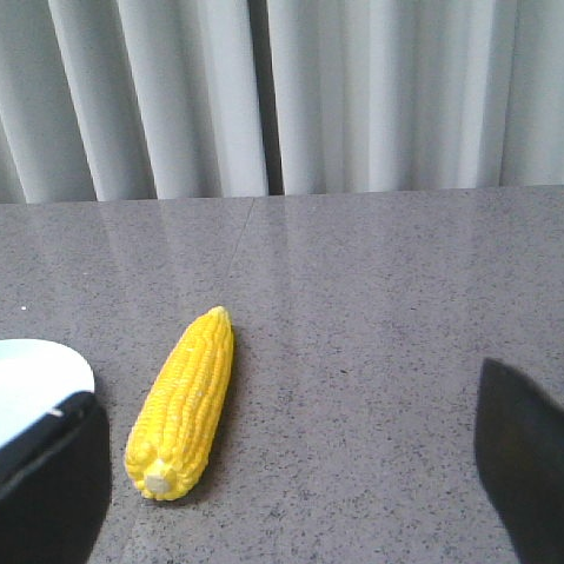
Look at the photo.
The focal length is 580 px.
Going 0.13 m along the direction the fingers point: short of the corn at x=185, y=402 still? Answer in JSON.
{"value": true}
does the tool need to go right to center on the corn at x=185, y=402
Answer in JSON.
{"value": false}
